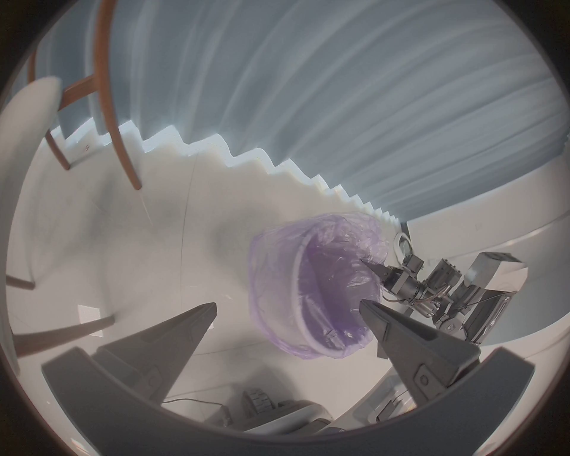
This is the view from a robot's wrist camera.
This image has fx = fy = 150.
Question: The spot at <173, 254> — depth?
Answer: About 411mm.

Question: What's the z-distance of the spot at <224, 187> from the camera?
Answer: It's about 568mm away.

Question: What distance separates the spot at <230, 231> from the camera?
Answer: That's 540mm.

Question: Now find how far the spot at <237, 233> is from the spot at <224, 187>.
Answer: Roughly 189mm.

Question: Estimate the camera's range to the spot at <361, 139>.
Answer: 545mm from the camera.

